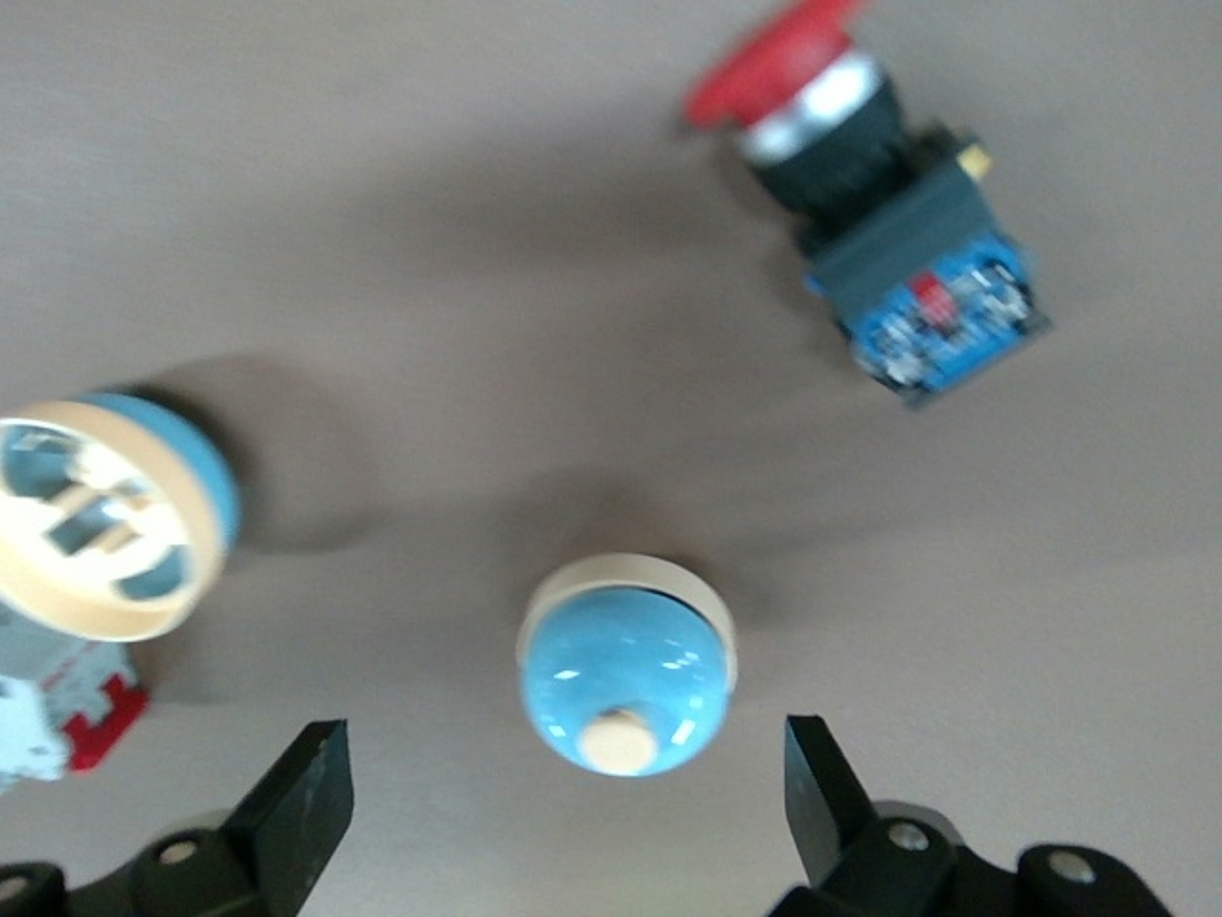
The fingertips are 6.0 cm off the tabletop.
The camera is 17.5 cm above the tabletop.
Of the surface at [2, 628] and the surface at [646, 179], the surface at [646, 179] is lower.
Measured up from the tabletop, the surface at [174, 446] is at 2.2 cm.
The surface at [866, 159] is 2.7 cm above the tabletop.
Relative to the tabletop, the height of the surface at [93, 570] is 2.8 cm.
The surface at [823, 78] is 3.1 cm above the tabletop.
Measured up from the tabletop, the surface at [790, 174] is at 2.6 cm.
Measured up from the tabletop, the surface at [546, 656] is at 2.6 cm.
